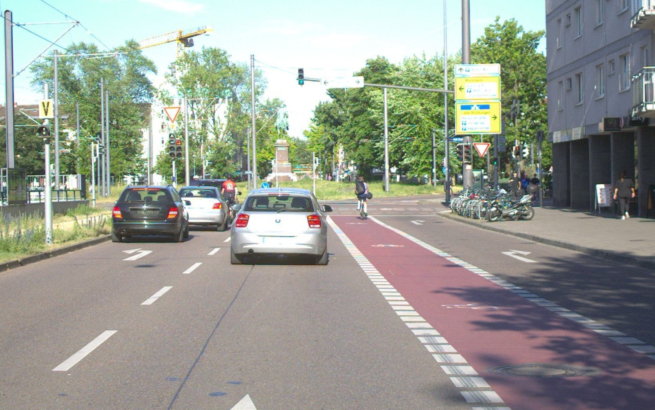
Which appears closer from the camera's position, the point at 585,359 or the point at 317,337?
the point at 585,359

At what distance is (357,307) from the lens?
1691 centimetres

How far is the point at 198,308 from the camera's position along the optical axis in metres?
16.4

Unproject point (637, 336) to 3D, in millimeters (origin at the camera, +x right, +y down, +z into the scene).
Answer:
(3154, 1328, 13961)

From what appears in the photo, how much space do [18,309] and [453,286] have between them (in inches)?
288

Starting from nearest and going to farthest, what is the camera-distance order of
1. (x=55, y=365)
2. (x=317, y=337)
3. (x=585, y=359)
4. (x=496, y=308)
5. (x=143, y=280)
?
(x=55, y=365), (x=585, y=359), (x=317, y=337), (x=496, y=308), (x=143, y=280)

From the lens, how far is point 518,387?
10.3 meters

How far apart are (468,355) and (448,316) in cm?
356

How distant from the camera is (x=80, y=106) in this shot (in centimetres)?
2970

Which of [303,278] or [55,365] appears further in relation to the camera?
[303,278]

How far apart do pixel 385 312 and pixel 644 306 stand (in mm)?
3664

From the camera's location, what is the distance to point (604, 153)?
56.0 meters

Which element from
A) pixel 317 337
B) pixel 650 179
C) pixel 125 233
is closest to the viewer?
pixel 317 337

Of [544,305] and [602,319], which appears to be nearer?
[602,319]

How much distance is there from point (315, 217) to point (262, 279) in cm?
282

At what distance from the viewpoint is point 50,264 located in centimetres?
2485

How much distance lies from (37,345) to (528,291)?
9.29 meters

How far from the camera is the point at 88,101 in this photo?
29714 millimetres

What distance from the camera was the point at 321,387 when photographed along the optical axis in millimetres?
10215

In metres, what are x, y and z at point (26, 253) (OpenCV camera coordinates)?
(-5.50, 0.88, 24.98)

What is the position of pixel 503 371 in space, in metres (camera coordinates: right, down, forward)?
(1.43, 1.35, 11.14)

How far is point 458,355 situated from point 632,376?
1.81 meters

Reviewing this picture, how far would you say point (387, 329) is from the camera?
14354 millimetres
